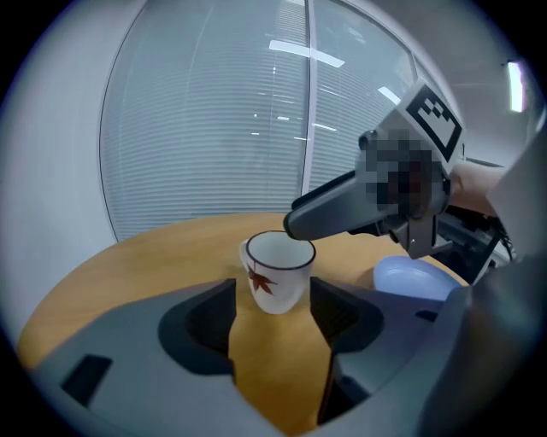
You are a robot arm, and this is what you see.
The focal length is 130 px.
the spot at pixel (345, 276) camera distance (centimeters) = 23.0
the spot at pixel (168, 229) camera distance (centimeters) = 38.1
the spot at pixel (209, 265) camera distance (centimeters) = 24.4
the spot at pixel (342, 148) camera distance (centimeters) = 52.3
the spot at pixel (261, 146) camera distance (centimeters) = 47.0
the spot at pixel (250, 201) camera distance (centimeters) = 54.4
